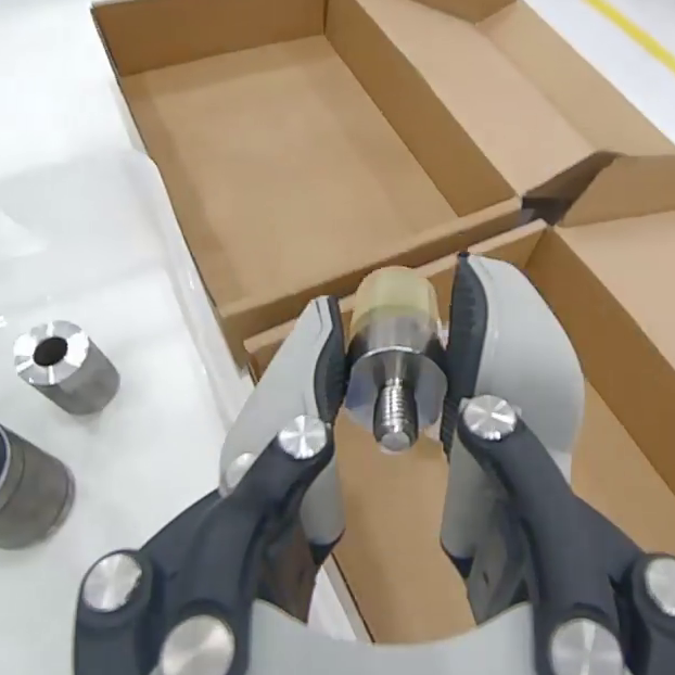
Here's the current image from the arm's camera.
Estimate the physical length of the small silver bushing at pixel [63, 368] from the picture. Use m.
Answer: Roughly 0.061 m.
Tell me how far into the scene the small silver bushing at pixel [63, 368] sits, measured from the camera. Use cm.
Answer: Somewhere near 27.2 cm.
